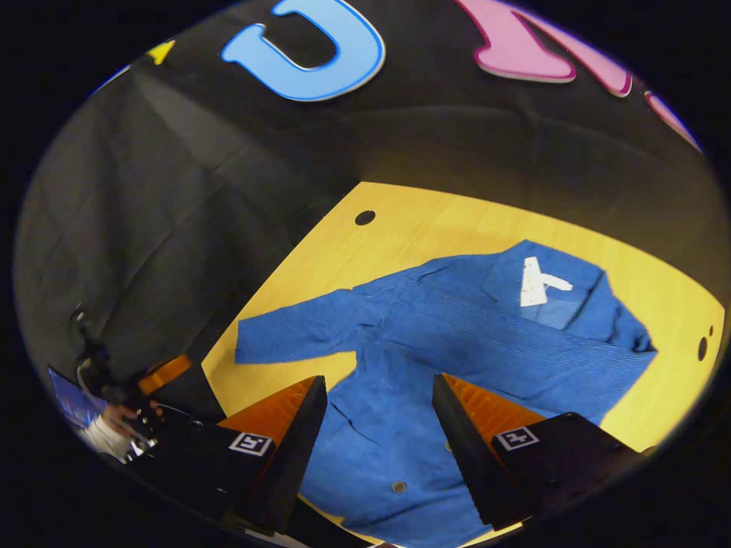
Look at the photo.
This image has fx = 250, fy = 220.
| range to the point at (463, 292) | 348 millimetres |
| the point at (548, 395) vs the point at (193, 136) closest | the point at (548, 395) |
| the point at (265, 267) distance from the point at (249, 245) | 154 millimetres |
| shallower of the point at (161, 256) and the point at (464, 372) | the point at (464, 372) |
